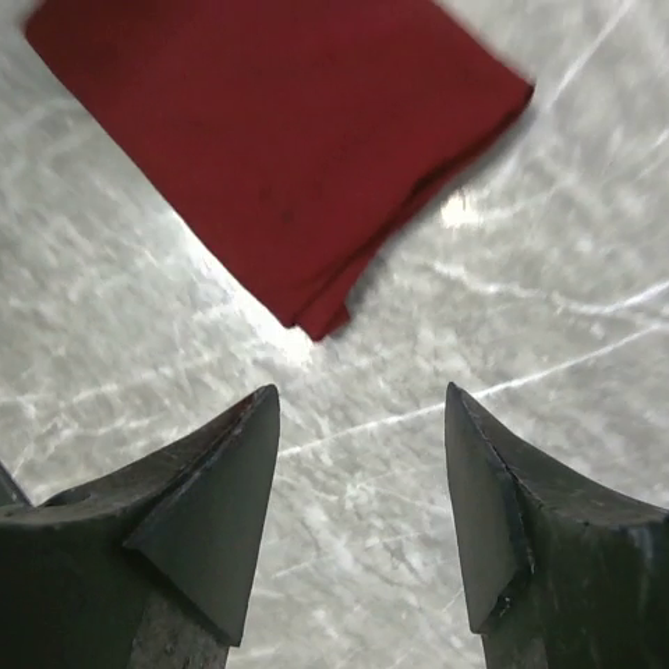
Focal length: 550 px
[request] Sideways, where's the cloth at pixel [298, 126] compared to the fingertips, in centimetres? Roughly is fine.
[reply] left 5 cm
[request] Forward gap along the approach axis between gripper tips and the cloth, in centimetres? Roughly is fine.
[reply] 24 cm
